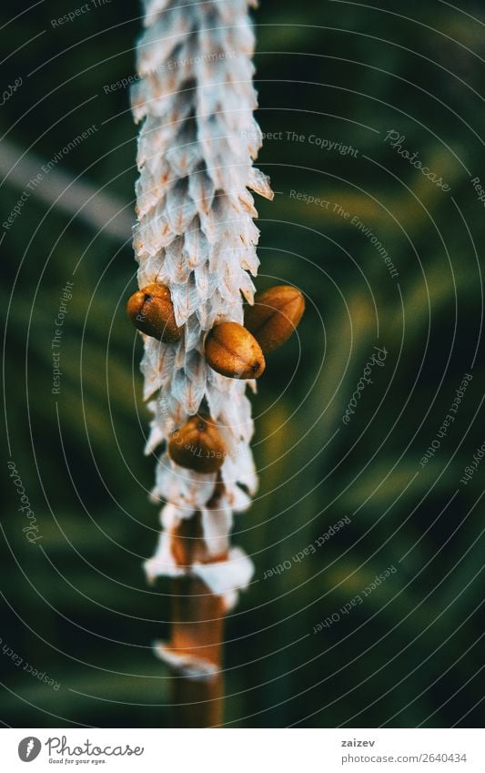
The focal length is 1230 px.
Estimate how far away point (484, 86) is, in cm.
34.1
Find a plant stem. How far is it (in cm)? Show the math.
Position in the image: (199, 645)
Endpoints: (196, 577), (199, 727)
Apparent span = sqrt((199 - 196)^2 + (727 - 577)^2) = 150 px
True span: about 3.4 cm
Depth = focal length * true span / apparent span = 1230 * 3.4 / 150 = 27.9 cm
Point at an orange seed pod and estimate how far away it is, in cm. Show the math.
Position in the image: (275, 316)
Endpoints: (257, 341), (294, 287)
Apparent span = sqrt((294 - 257)^2 + (341 - 287)^2) = 65 px
True span: about 1.3 cm
Depth = focal length * true span / apparent span = 1230 * 1.3 / 65 = 24.6 cm
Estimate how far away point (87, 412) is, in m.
0.36
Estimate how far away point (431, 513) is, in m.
0.37
